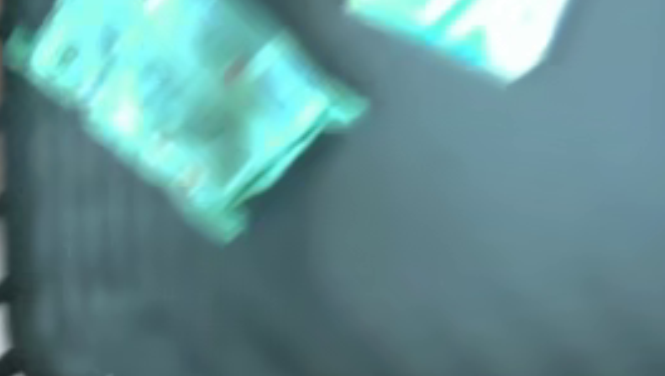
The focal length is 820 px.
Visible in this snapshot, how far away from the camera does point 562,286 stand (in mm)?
341

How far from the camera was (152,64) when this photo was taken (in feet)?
1.07

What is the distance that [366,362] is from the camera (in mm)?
342

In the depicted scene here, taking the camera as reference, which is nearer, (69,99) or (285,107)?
(285,107)

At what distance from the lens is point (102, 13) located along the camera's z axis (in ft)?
1.09

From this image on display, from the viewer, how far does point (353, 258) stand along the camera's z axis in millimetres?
345

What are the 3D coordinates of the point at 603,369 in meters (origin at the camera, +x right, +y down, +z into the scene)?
(0.112, 0.075, 0.339)

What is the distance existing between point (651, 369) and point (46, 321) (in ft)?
0.84

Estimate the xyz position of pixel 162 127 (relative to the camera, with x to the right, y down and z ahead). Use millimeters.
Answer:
(-67, -24, 324)

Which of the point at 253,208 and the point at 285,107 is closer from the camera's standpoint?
the point at 285,107

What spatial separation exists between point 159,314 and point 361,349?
0.09 m

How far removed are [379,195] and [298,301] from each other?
0.184 feet

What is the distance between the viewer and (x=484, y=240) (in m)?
0.34

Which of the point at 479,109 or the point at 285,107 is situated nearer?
the point at 285,107

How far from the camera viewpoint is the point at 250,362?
1.129 feet

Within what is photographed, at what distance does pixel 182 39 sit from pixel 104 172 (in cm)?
6.8

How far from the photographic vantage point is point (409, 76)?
346mm

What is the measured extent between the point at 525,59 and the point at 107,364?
0.22 metres

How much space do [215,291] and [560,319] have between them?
0.14 metres

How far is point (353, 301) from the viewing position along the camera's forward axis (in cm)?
34.4

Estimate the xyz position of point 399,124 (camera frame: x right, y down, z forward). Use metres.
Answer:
(0.028, -0.026, 0.346)
